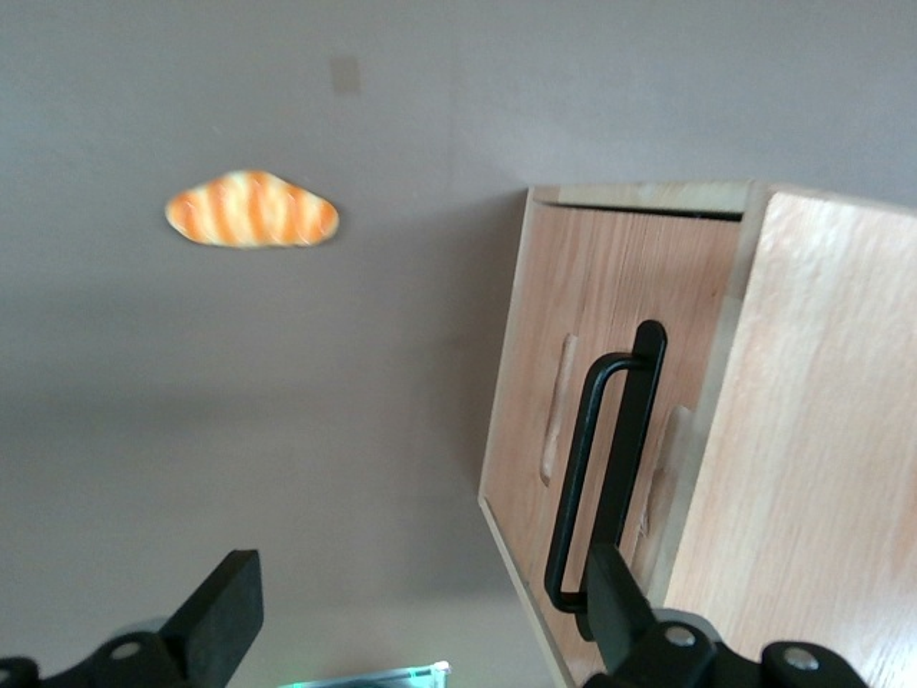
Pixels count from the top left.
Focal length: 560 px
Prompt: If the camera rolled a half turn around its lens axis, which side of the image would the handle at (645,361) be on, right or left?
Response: left

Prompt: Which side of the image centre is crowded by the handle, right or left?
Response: right

